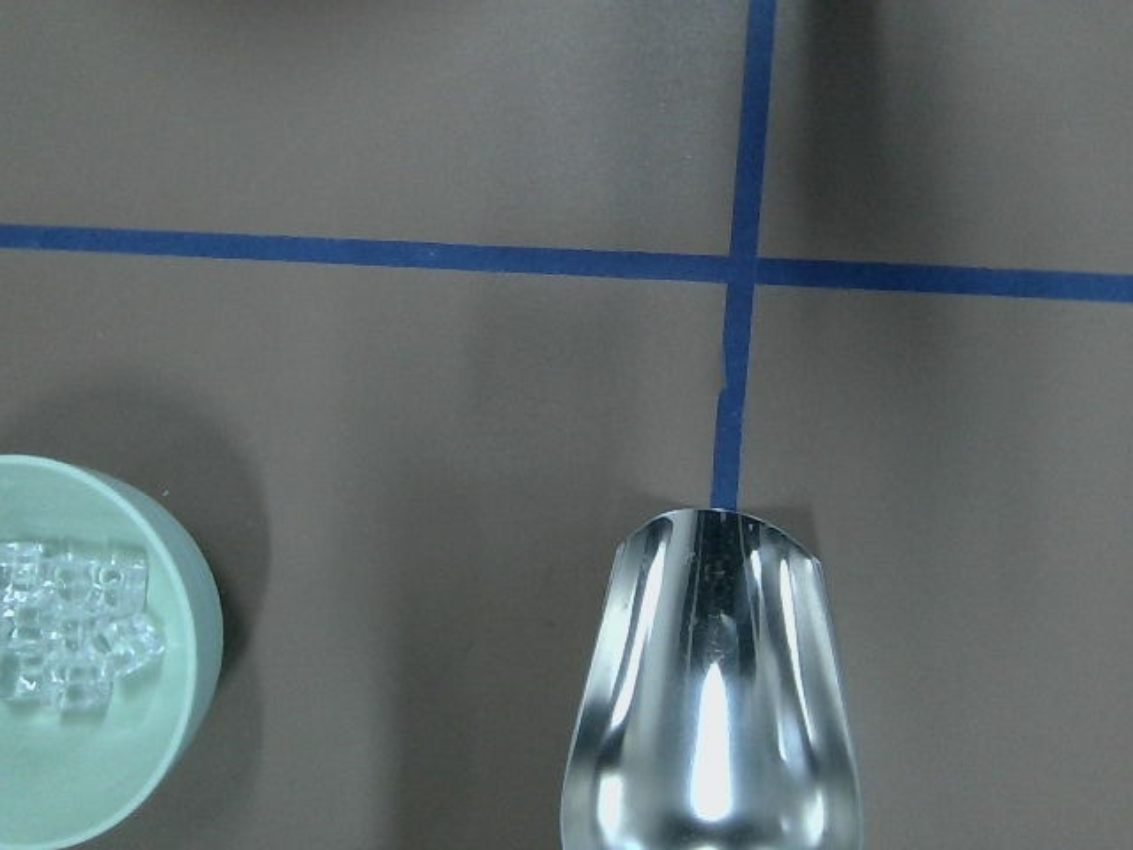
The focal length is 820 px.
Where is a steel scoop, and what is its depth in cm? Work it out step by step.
Pixel: (714, 744)
Opposite edges: (588, 679), (838, 679)
Size in the image = 838 - 588 = 250 px
True size ~ 8.7 cm
Distance from the camera = focal length * true size / size in the image = 820 * 8.7 / 250 = 28.5 cm
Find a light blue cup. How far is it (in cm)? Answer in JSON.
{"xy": [80, 771], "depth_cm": 31.8}
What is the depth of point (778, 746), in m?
0.278
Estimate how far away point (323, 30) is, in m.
0.325
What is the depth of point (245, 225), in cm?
32.9
